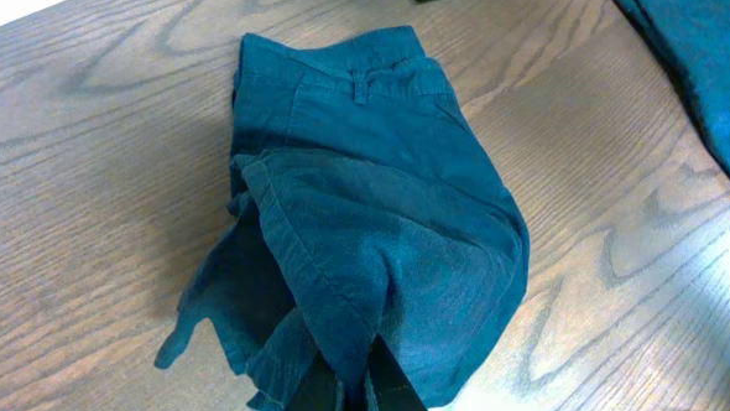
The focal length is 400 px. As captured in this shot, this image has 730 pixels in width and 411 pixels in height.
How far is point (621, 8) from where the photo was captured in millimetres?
518

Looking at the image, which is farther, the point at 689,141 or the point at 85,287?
the point at 689,141

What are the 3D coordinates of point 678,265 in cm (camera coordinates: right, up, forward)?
(32.0, -6.1, 41.2)

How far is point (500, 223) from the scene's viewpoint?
0.357 metres

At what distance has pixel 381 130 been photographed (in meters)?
0.388

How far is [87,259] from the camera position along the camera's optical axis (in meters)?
0.333

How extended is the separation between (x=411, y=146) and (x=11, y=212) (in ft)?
1.174

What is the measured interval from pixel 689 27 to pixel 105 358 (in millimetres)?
713

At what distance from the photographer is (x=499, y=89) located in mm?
451

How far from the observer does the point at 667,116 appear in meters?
0.473

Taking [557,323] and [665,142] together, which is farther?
[665,142]

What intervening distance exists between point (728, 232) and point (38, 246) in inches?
26.49

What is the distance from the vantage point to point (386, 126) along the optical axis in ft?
1.276

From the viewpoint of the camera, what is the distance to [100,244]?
1.112ft

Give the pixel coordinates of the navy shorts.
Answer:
(377, 235)

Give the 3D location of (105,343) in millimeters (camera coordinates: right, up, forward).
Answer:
(-209, -111, 315)

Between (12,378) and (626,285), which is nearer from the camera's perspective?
(12,378)

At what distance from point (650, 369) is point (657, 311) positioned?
2.23 inches
